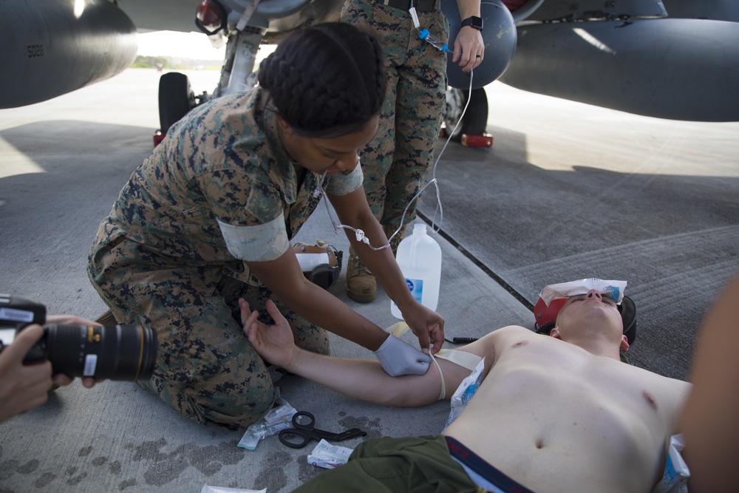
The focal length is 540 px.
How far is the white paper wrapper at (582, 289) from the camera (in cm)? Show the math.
Opposite edges: (539, 294), (624, 291)
Real size: about 31.6 cm
Size in the image = sqrt((624 - 539)^2 + (294 - 291)^2) = 85 px
Depth = focal length * real size / size in the image = 540 * 31.6 / 85 = 200.8 cm
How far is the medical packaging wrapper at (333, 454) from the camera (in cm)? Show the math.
Opposite edges: (312, 450), (347, 462)
Real size: about 10.8 cm
Size in the image = sqrt((347 - 312)^2 + (462 - 450)^2) = 37 px
Depth = focal length * real size / size in the image = 540 * 10.8 / 37 = 157.6 cm
